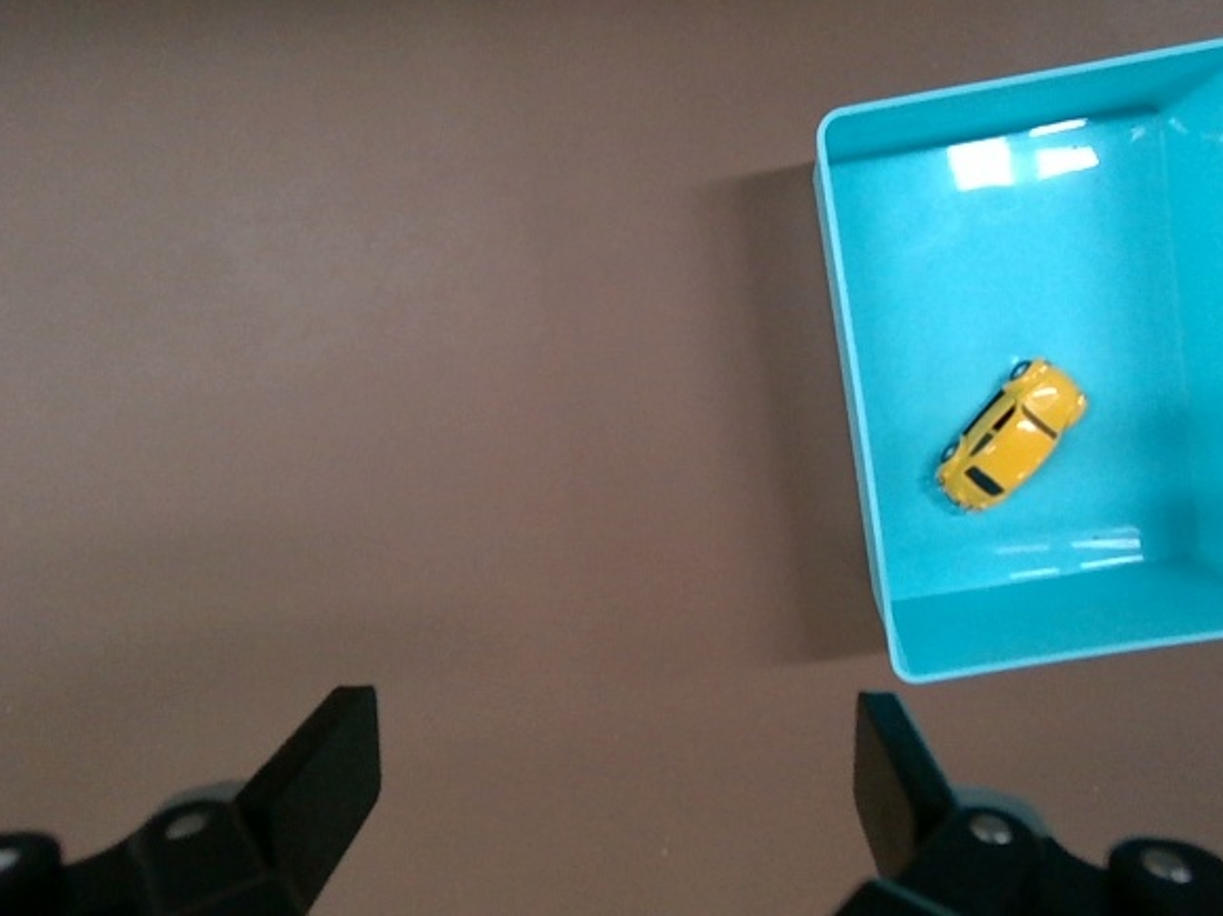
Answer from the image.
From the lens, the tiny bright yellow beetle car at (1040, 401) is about 50.9 cm away.
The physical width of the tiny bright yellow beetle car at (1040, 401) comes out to 4.9 cm.
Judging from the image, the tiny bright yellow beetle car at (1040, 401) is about 10.7 cm long.
